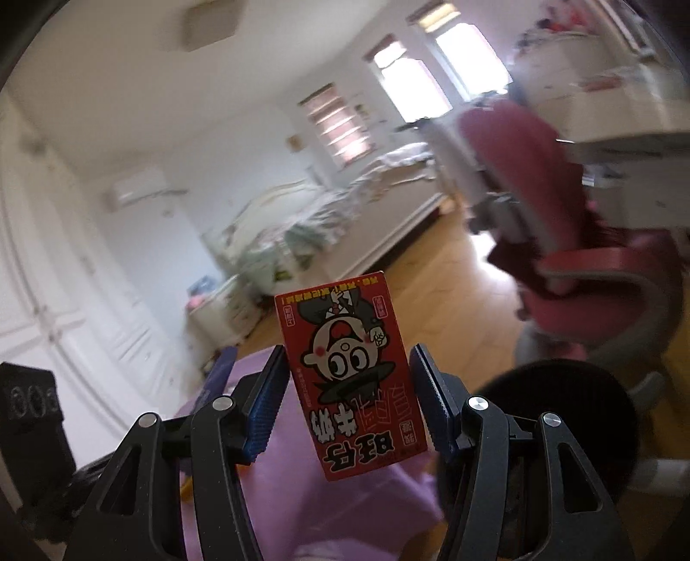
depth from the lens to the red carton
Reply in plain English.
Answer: The camera's distance to the red carton comes out to 4.4 inches.
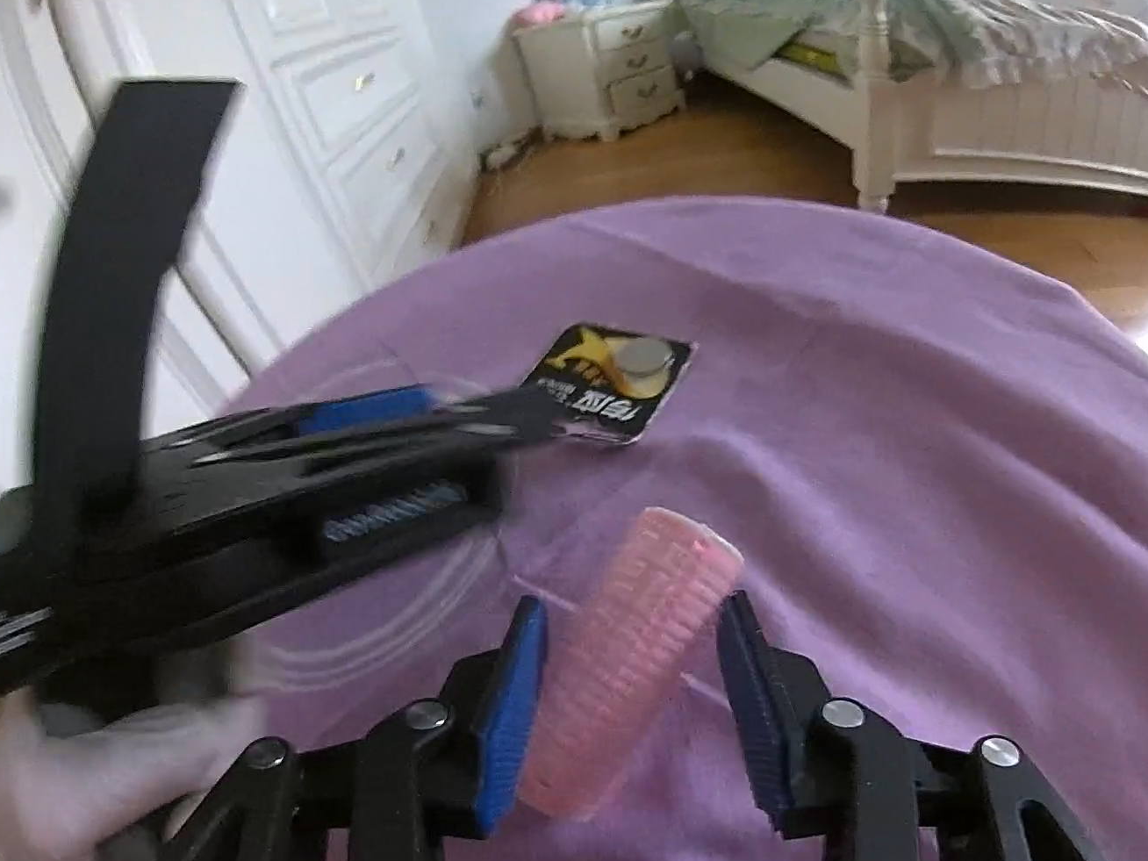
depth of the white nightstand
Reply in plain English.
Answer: The camera's distance to the white nightstand comes out to 69.6 inches.
